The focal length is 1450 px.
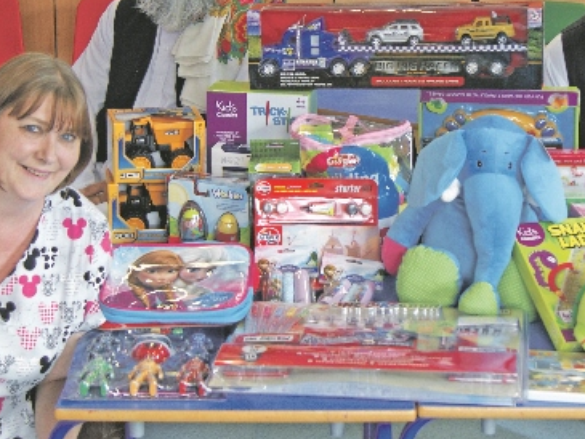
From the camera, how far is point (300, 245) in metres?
2.82

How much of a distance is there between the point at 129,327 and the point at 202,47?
1.57 m

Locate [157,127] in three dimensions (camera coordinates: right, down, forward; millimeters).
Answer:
(-278, -191, 3014)

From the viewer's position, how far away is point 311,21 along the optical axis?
120 inches

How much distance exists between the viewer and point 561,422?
3.87 meters

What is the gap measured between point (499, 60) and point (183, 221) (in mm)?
746

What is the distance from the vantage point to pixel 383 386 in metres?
2.37

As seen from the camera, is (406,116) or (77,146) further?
(406,116)

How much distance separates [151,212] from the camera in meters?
3.00

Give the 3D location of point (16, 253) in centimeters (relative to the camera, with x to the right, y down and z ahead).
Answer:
(-44, 5, 238)

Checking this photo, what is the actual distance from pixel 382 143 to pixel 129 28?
1417 millimetres

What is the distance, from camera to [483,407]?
2331 mm

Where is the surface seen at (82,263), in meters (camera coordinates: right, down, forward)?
(-0.35, 0.07, 2.43)

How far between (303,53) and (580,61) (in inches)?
36.0

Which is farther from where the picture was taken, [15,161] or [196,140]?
[196,140]

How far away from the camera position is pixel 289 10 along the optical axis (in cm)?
305

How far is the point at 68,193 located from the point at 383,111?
83cm

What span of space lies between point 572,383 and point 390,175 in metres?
0.69

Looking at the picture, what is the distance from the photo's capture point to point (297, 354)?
8.07ft

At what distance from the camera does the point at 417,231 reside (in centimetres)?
275

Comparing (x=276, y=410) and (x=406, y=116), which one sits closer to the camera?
(x=276, y=410)
